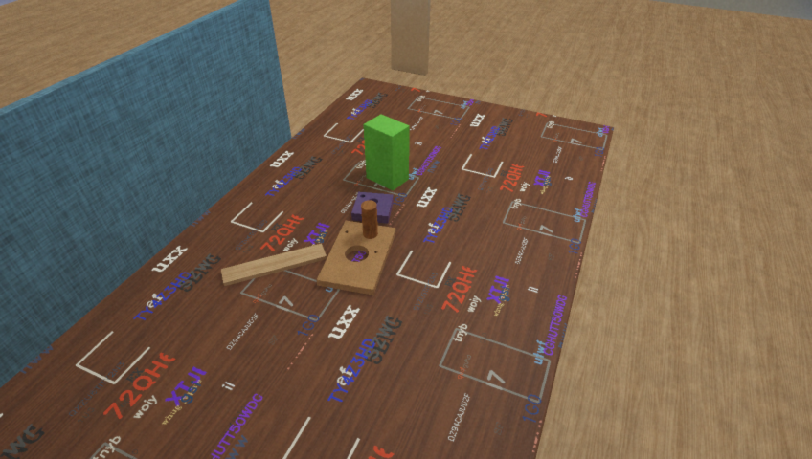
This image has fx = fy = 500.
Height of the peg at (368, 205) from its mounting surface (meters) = 0.06
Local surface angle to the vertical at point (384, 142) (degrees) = 0
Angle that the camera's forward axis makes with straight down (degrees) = 49
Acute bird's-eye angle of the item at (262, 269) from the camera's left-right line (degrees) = 22
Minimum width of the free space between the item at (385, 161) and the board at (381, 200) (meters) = 0.03
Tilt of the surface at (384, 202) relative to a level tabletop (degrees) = 0
